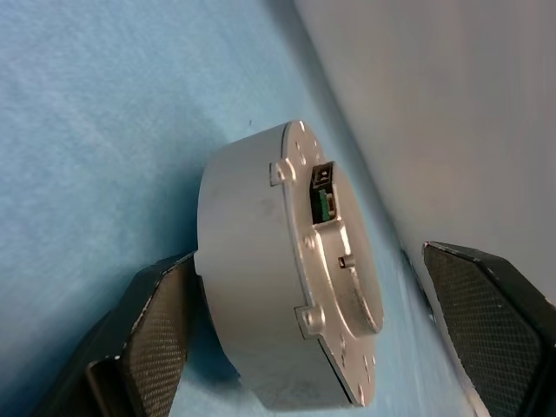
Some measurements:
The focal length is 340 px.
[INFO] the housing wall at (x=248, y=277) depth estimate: 8.6 centimetres
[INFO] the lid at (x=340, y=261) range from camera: 9.9 centimetres
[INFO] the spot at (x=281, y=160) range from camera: 9.6 centimetres
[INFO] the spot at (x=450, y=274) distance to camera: 8.7 centimetres
